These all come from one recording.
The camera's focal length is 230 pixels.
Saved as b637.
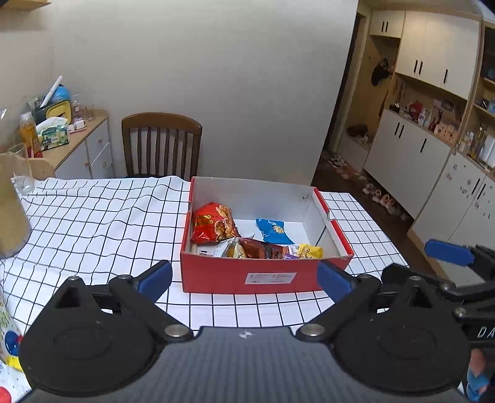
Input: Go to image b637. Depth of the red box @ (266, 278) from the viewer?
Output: about 36.0 cm
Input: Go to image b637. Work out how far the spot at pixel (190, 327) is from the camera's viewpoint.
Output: about 32.6 cm
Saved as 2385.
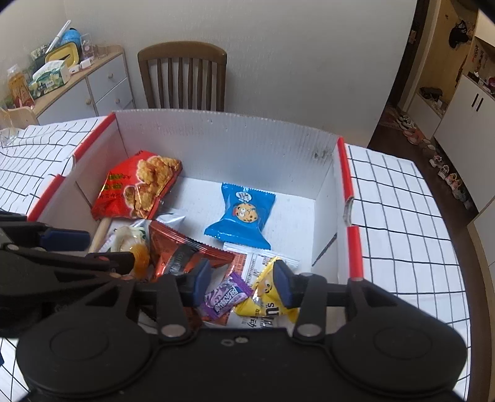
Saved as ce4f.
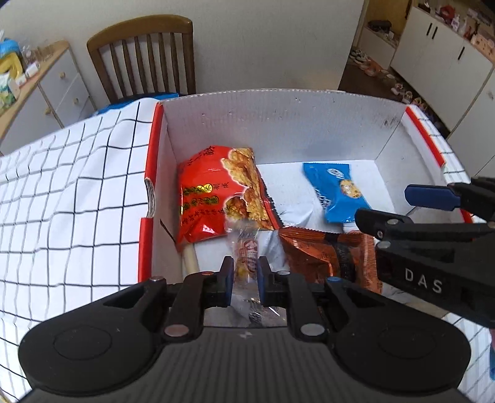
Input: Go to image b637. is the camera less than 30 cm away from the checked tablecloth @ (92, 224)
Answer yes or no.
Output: no
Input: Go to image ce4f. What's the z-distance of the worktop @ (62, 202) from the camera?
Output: about 24.4 cm
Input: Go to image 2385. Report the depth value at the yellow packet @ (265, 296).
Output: about 17.1 cm
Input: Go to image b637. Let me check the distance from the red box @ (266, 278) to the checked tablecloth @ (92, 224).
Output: about 40.5 cm
